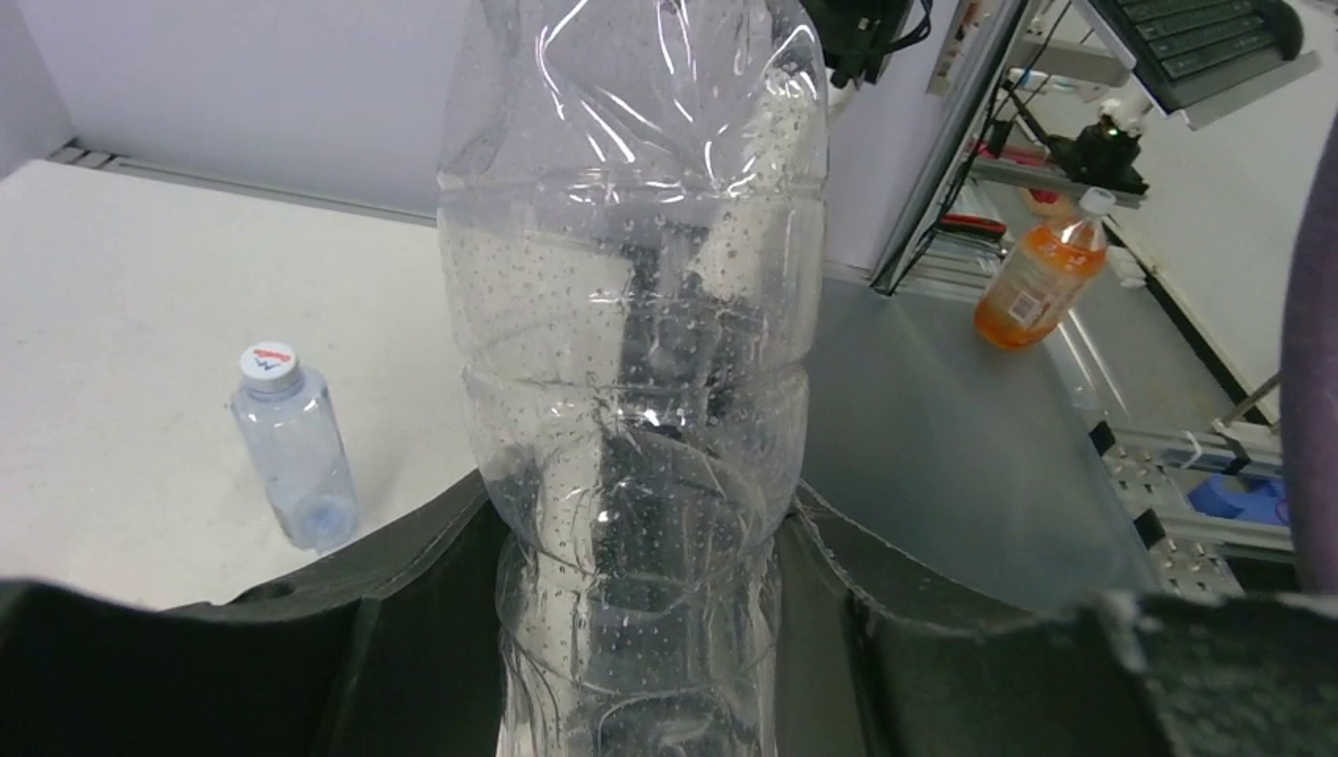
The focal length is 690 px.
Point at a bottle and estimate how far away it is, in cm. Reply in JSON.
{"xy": [281, 401], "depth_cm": 41.4}
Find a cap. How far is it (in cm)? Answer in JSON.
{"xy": [267, 361], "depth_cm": 40.5}
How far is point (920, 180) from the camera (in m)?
0.81
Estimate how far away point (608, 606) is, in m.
0.10
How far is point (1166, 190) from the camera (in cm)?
256.6
